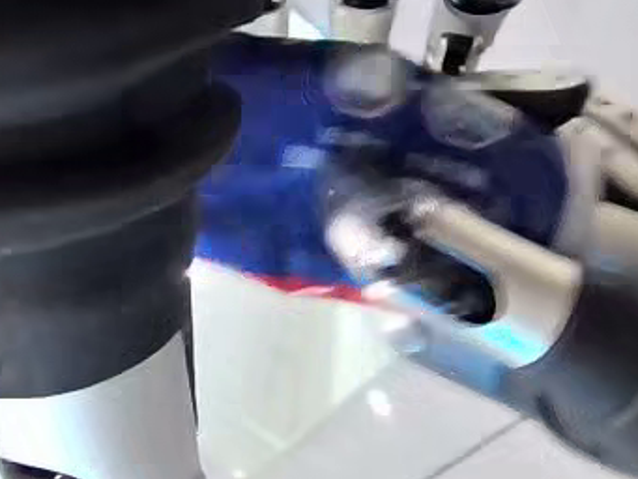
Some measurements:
(1) What's the camera's distance to point (304, 58)?
Solution: ~16.1 cm
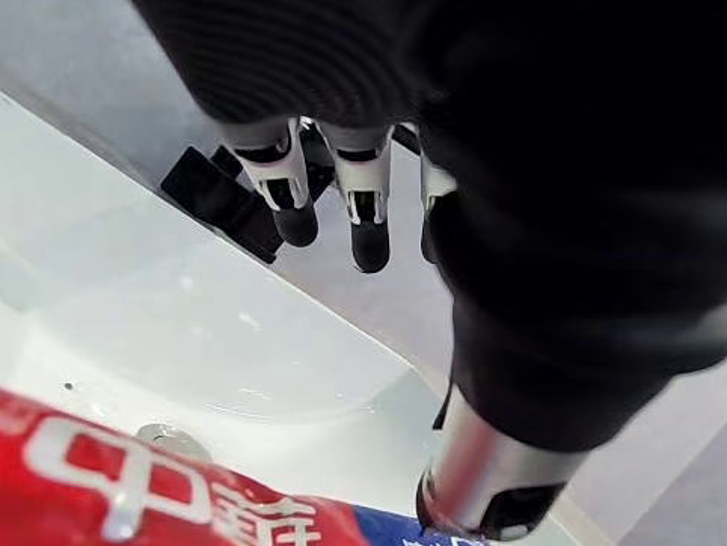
(2) What's the camera's distance to point (622, 370)?
Solution: ~5.8 cm
